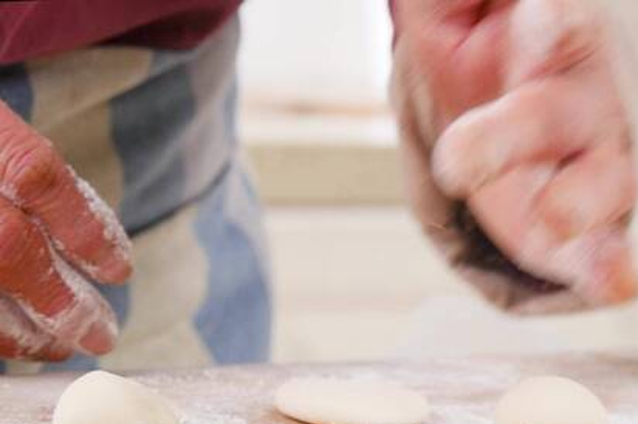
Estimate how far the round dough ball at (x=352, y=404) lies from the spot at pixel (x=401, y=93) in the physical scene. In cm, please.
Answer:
13.3 cm
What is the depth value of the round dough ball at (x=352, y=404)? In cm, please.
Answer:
83.1 cm
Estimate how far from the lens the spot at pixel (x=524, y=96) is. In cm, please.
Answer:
76.6 cm
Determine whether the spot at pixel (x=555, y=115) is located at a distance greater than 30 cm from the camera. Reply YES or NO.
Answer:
YES
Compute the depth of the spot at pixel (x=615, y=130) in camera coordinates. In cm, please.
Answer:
77.6 cm
